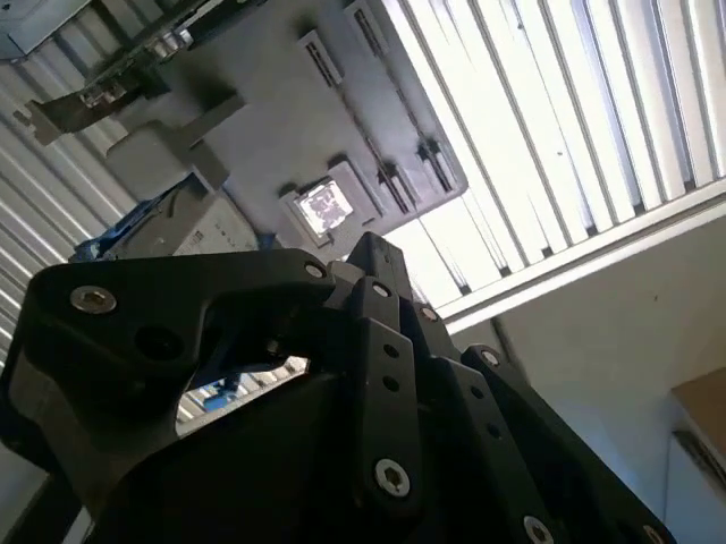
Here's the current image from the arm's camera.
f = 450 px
Query: Of point column 294, row 257 and point column 538, row 99, which lies nearer to the camera?
Result: Point column 294, row 257, it seems.
Query: What's the distance to point column 301, row 109 from the camera position? I need it in cm.
Result: Looks like 32.8 cm.
Query: What's nearer the camera in this picture, point column 577, row 210 or point column 92, row 494?
Result: I'd say point column 92, row 494.
Query: In the actual world, point column 301, row 109 is how far from point column 92, row 494? I need it in cm.
Result: Roughly 30.6 cm in a straight line.
Query: What distance is point column 475, row 167 from the camera at? I need it in cm.
Result: I'd say 35.5 cm.
Query: Find the distance between point column 328, row 401 and the camera. I need it in cm.
Result: The depth is 8.1 cm.
Query: how far away is point column 577, row 210 from point column 294, row 257
I need it in cm.
Result: 33.2 cm
